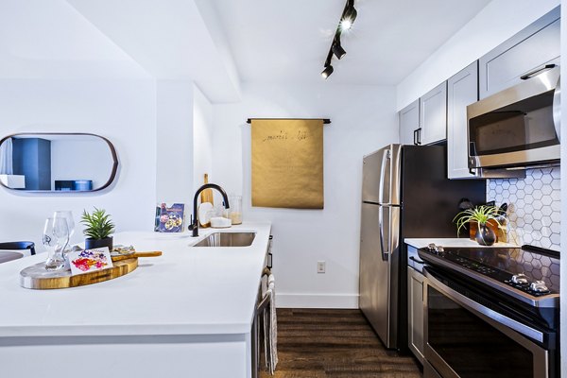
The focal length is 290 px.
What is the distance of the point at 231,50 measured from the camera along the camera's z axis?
232cm

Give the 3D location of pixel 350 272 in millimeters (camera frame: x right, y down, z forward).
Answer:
(684, 859, 3025)

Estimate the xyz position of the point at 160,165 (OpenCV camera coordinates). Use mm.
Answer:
(-1008, -189, 2406)

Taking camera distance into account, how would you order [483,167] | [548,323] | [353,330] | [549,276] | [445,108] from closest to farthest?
[548,323] → [549,276] → [483,167] → [445,108] → [353,330]

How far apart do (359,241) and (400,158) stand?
3.82 ft

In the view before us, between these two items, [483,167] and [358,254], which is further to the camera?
[358,254]

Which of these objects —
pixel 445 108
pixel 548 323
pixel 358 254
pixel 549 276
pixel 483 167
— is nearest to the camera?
pixel 548 323

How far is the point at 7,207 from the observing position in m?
2.60

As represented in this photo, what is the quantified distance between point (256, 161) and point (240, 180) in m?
0.27

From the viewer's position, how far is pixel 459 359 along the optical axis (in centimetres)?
145

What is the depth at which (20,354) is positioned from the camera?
777 mm

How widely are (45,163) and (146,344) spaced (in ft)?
8.39

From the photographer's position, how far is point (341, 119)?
9.94 ft

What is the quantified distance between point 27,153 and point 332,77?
284 centimetres

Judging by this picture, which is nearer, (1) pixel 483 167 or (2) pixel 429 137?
(1) pixel 483 167

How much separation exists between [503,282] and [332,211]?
6.19ft

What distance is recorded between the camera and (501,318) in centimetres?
120

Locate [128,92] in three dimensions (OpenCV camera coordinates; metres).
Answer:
(-1.36, -0.85, 2.58)

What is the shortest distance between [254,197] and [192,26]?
1.68 meters

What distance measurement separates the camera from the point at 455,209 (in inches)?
85.4

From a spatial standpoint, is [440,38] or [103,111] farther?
[103,111]

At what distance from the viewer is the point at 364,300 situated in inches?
110

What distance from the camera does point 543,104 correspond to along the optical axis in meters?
1.26
